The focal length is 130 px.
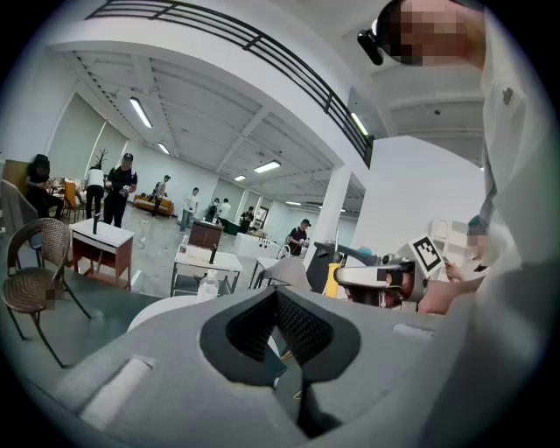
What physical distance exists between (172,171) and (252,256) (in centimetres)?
466.0

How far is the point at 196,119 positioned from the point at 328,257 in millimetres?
3569

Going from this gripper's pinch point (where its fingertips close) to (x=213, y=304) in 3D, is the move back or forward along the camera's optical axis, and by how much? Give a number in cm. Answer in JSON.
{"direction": "back", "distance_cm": 3.9}

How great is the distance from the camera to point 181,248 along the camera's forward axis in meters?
1.071

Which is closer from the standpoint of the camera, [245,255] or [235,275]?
[235,275]

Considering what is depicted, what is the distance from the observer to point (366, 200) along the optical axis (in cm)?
227.2

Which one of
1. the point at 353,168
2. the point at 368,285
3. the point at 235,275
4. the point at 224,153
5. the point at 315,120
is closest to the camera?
the point at 368,285

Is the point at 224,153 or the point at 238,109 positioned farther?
the point at 224,153

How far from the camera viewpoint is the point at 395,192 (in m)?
1.808

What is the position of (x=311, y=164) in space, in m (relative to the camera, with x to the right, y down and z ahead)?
(0.828, -1.368, 2.980)

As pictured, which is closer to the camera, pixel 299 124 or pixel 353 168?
pixel 299 124

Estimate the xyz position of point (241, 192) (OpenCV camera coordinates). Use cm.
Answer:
(-149.1, -118.0, 523.7)

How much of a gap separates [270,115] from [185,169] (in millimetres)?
4621

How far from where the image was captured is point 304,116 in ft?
4.905

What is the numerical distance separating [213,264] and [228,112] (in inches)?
95.11

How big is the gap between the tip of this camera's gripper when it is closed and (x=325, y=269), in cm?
140.0

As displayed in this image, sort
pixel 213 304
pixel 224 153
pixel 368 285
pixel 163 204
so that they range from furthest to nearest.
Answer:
pixel 163 204 → pixel 224 153 → pixel 368 285 → pixel 213 304

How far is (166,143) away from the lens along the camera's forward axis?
333.7cm

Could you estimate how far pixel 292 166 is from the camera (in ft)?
11.011

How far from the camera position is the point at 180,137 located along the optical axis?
302.9 centimetres

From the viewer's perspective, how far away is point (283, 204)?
510.8cm

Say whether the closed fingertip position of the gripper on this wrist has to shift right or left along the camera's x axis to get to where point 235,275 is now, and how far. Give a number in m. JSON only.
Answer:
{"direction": "left", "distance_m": 0.468}

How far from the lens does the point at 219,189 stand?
5.096 metres

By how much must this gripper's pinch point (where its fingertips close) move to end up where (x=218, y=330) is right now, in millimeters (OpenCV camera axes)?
(-35, -2, -62)

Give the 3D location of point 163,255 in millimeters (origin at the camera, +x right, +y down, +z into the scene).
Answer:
(-2291, 707, 2117)

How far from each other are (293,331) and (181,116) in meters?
3.822

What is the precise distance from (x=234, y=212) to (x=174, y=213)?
252.9cm
